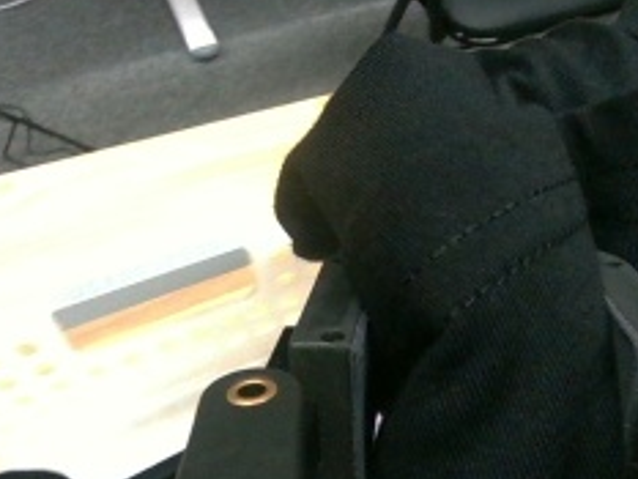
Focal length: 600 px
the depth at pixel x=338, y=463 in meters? 0.07
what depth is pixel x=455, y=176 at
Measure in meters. 0.07
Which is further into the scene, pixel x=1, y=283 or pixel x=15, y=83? pixel x=15, y=83
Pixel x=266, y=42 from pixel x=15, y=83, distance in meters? 0.59
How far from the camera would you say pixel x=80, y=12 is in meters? 1.65
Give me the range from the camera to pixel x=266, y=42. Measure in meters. 1.55
